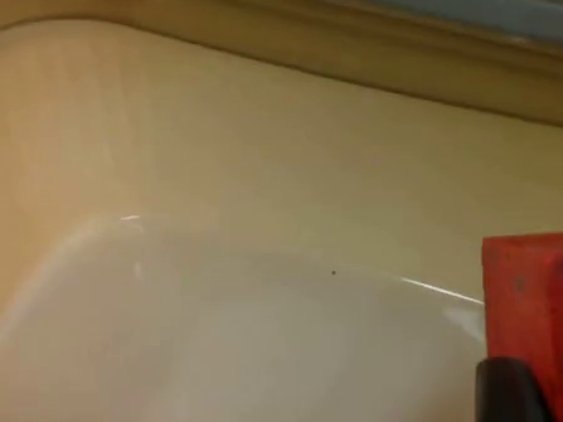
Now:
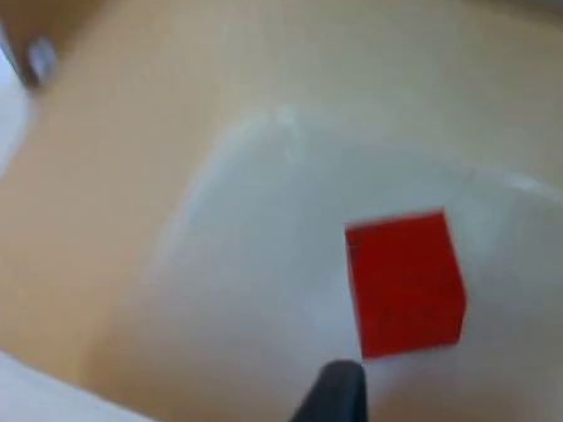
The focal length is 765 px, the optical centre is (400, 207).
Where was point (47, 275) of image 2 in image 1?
out of view
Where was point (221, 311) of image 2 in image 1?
[32, 418]
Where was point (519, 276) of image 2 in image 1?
[376, 361]
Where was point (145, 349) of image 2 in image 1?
out of view
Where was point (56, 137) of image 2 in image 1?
out of view
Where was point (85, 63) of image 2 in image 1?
out of view
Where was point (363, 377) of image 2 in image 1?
on the gripper
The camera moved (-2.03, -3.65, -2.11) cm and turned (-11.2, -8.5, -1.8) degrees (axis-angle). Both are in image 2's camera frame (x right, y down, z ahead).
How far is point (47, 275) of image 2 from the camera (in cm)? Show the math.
Match in image 1: out of view, so can't triangulate
Depth by eye ≈ 35.6 cm
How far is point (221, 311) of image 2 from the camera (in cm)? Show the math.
Match in image 1: (32, 418)
Lens distortion: small
With the camera's turn undone = (32, 418) rotated by (11.2, 8.5, 1.8) degrees = (169, 247)
Shift in y = 247 - 311 = -64 px
Pixels from centre = 247 - 207 = 40 px
Depth = (focal length · move down - pixels from centre · move ahead) / shift = (765 · (-3.65) - 40 · (-2.11)) / (-64) = (-2792.25 - (-84.4)) / (-64) = -2707.85 / (-64) = 42.3 cm
